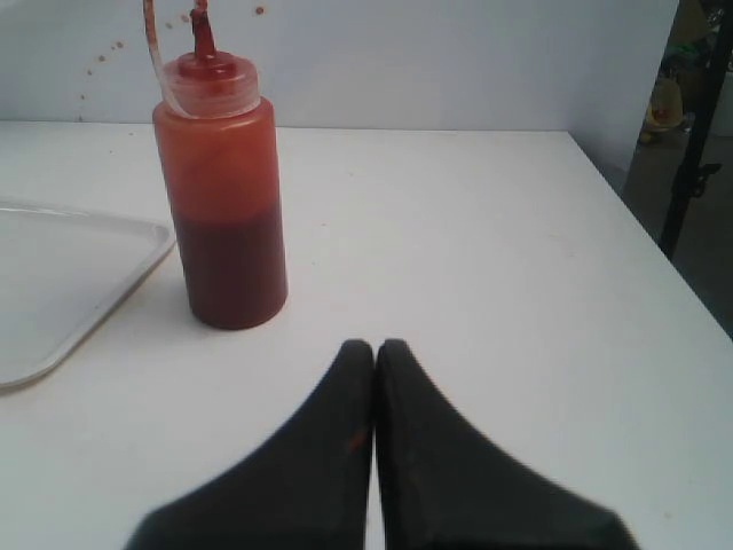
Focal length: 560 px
the spot at pixel (611, 366) depth from viewpoint:
36.4 centimeters.
depth of the bottle @ (222, 189):
32.3 centimeters.
camera proximity the spot at pixel (34, 56) vs the spot at pixel (570, 327):
The spot at pixel (570, 327).
camera range gap the dark stand @ (694, 149) over the spot at pixel (188, 138):
43.8 centimeters.
camera range to the spot at pixel (726, 503):
28.5 centimeters.
sensor-to-spot at pixel (355, 303) distance:
41.1 centimeters.
camera range to the spot at pixel (126, 187):
55.5 centimeters.
